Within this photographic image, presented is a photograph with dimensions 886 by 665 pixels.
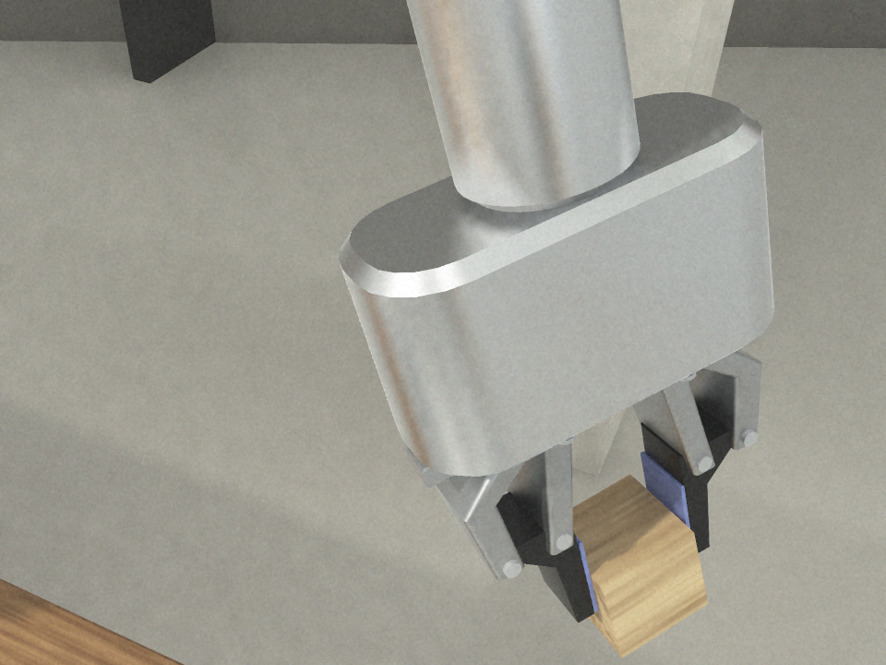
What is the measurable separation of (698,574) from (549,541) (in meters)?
0.053

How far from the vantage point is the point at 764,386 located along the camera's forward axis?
172.8cm

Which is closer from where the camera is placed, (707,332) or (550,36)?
(550,36)

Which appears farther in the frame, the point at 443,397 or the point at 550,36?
the point at 443,397

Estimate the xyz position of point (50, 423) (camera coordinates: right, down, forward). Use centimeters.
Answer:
(-66.2, 15.3, 158.8)

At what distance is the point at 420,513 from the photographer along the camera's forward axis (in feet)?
4.837

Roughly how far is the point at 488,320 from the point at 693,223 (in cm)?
5.0

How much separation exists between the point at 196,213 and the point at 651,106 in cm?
196.1

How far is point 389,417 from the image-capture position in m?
1.630

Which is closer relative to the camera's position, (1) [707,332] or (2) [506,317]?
(2) [506,317]

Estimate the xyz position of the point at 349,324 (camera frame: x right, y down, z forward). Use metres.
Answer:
(-0.180, -0.015, 1.814)

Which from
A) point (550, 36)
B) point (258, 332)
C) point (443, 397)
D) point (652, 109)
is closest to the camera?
point (550, 36)

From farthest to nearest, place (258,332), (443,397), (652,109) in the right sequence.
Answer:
(258,332)
(652,109)
(443,397)

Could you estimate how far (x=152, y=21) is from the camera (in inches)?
97.36

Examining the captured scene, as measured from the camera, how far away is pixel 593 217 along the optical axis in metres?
0.189

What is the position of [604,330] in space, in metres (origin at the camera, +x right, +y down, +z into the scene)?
(0.035, 0.000, 0.201)

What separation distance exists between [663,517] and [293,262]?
1747 mm

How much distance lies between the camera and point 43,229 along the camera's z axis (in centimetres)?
201.2

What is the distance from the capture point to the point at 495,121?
0.180 m

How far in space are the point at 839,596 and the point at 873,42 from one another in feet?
6.944

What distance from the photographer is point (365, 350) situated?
1.760 m

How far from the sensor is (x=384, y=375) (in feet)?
0.685

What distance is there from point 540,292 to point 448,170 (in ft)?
6.913
